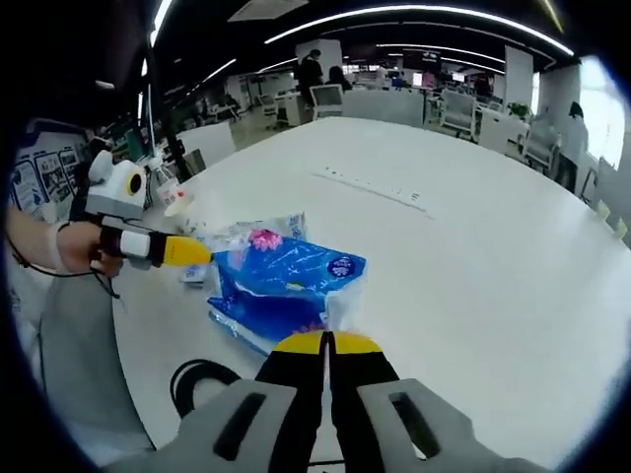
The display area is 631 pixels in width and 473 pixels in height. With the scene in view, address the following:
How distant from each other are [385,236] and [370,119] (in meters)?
0.91

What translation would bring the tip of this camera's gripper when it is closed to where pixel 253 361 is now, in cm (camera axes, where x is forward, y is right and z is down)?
(6.6, -9.1, 8.0)

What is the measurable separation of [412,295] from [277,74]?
6269mm

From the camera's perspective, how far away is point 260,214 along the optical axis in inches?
15.47

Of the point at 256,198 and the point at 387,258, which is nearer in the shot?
the point at 387,258

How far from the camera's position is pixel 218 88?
3.87 meters

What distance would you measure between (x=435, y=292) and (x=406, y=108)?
981 mm

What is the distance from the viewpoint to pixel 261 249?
0.632 ft

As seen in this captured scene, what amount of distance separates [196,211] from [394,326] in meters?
0.37

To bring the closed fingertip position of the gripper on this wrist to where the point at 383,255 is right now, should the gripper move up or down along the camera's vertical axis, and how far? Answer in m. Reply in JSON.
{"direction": "up", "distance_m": 0.033}

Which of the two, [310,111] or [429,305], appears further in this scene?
[310,111]

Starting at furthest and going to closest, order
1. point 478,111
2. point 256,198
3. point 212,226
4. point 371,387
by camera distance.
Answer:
point 478,111 > point 256,198 > point 212,226 > point 371,387

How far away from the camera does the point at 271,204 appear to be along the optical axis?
414mm

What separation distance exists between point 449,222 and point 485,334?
20.5 cm

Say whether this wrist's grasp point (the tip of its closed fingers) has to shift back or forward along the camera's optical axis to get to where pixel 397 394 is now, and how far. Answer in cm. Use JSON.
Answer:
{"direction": "back", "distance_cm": 7.3}

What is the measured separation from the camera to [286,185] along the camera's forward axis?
1.527 feet

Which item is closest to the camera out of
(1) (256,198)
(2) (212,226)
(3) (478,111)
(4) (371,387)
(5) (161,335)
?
(4) (371,387)

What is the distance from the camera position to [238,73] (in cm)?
386.5

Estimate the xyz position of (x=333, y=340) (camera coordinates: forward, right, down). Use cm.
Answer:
(9.5, 0.4, 5.0)

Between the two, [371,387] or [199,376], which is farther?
[199,376]

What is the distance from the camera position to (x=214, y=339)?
0.21 meters

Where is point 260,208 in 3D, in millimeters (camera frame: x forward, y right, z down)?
(408, -132, -64)

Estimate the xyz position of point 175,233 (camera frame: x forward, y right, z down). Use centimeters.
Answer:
(39.4, -34.8, -1.6)

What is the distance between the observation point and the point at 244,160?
656 millimetres

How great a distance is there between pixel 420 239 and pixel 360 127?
2.266ft

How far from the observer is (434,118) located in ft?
8.03

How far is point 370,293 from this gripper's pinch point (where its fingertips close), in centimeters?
12.5
